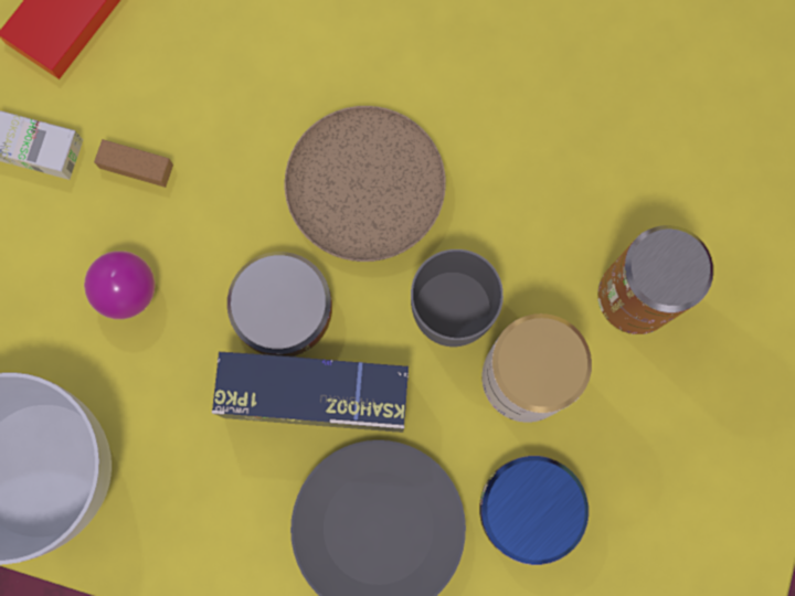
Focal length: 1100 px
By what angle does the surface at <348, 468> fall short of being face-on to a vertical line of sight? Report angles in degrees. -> 28
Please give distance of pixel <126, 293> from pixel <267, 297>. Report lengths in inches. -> 4
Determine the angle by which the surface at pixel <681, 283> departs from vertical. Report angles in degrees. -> 90
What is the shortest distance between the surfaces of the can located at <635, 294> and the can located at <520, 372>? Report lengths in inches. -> 2
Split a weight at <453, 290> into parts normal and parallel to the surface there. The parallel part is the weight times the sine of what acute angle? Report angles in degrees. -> 0
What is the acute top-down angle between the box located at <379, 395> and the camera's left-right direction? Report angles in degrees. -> 5
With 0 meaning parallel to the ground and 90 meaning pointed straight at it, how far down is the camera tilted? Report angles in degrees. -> 80
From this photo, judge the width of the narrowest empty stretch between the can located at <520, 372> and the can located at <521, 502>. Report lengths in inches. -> 1
